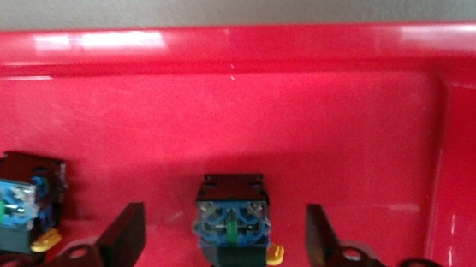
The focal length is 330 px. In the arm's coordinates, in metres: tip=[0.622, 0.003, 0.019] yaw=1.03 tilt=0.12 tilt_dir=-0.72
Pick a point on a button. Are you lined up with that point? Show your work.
Button: pixel (231, 215)
Going straight down, the gripper lands at: (225, 228)
Error right in the picture ≈ 0.004 m
Error up in the picture ≈ 0.012 m
Picture right, in the arm's axes = (cos(yaw), sin(yaw)) = (cos(1.03), sin(1.03)) = (0.515, 0.857)
Picture up, in the arm's axes = (-sin(yaw), cos(yaw)) = (-0.857, 0.515)
Move = error right × picture right + error up × picture up = 0.004 × (0.515, 0.857) + 0.012 × (-0.857, 0.515) = (-0.008, 0.010) m
New position = tip + move = (0.622, 0.003) + (-0.008, 0.010) = (0.614, 0.013) m
Distance to move = √((-0.008)² + 0.010²) = 0.013 m
Lined up (within 0.02 m)? 0.013 < 0.02, so yes
